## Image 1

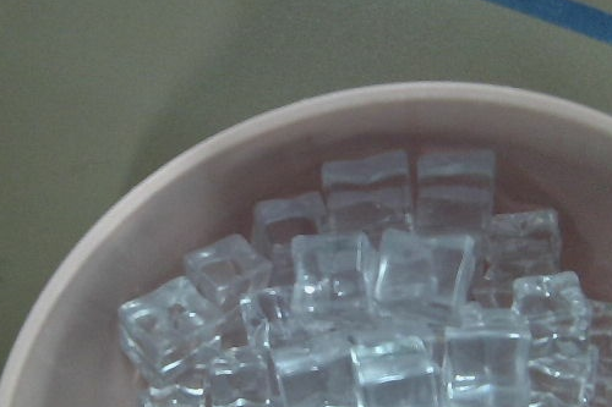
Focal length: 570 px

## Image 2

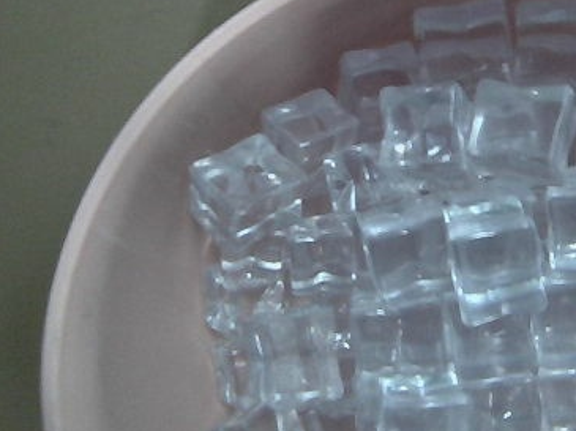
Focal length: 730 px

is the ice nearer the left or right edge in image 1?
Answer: left
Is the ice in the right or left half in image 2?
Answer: right
